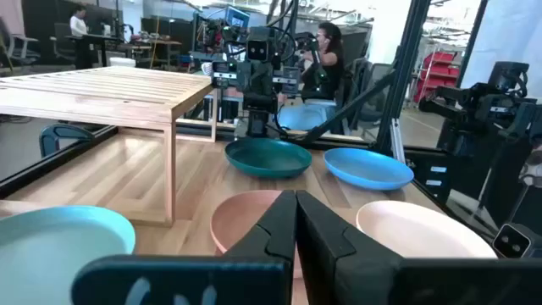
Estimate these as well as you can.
Input: Which way should I jog the tool to line it up with the pink plate at (238, 213), left or right?
1: left 2: right
Output: 1
Input: Up-down offset from the TCP line to the pink plate at (238, 213), per the wrist camera?
1: up: 7 inches 2: down: 7 inches
Output: 2
Input: Distance, please: fingertips to the pale blue plate at (55, 238).
1: 25 inches 2: 5 inches 3: 8 inches 4: 14 inches
Output: 4
Input: What's the along-axis gap between the gripper tips and the pink plate at (238, 213)?
1: 5 inches 2: 2 inches 3: 11 inches
Output: 3
